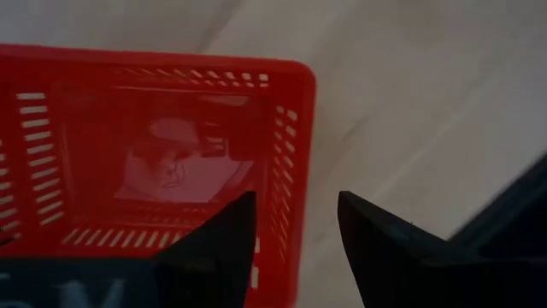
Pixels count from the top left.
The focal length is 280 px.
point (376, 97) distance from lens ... 178 millimeters
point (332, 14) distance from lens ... 161 millimeters
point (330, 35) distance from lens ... 165 millimeters
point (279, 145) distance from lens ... 162 millimeters
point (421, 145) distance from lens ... 190 millimeters
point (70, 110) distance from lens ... 161 millimeters
